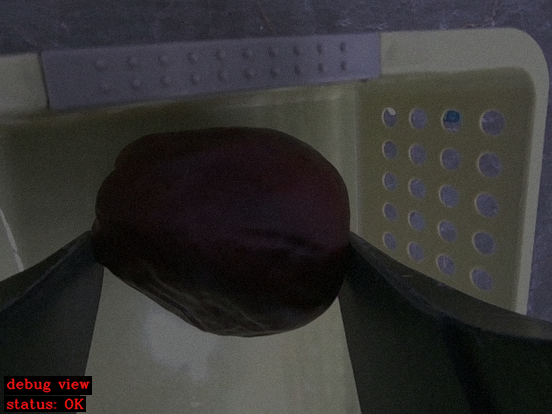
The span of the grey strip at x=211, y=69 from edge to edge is 1 cm.
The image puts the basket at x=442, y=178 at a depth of 16 cm.
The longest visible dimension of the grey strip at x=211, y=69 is 8 cm.
